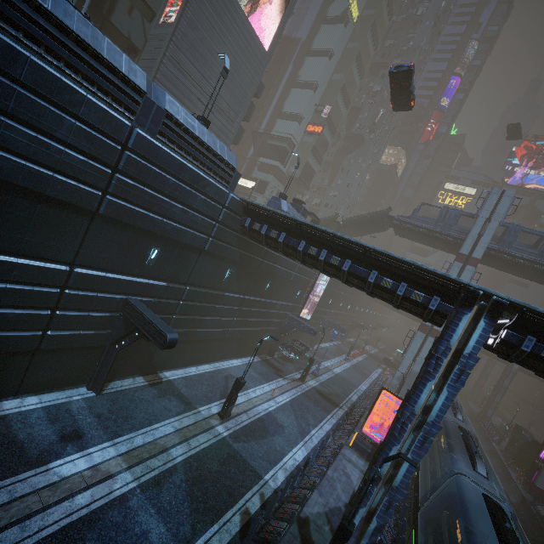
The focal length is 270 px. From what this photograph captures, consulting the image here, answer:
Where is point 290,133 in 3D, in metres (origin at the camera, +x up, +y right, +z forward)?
(24.48, 3.22, 47.91)

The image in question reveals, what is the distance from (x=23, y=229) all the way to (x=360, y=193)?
6991cm

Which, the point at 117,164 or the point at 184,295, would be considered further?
the point at 184,295

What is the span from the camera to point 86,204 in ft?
33.2

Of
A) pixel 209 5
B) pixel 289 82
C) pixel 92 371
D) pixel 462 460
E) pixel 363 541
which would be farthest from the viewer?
pixel 289 82

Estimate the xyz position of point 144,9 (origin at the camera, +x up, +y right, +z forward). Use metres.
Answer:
(20.05, -9.78, 20.80)

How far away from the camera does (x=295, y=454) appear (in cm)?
1573

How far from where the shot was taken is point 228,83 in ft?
81.7

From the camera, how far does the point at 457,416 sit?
64.3 feet

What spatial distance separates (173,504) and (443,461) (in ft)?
46.1

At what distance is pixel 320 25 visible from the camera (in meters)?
48.7

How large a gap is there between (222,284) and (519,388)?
99398mm

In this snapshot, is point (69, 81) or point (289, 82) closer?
point (69, 81)

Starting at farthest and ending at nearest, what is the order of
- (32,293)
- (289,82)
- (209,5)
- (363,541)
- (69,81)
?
(289,82) > (209,5) > (363,541) > (32,293) > (69,81)

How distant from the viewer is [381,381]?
3766 centimetres

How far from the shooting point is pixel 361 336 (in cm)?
7512

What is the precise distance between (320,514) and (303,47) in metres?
64.3

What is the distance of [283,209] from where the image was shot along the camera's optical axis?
70.8 ft

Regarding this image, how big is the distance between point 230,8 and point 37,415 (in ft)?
99.1

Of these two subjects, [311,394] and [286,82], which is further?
[286,82]

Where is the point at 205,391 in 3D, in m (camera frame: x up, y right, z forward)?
(-7.69, -4.30, 17.52)

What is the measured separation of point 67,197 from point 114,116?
331 centimetres

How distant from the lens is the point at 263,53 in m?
26.5
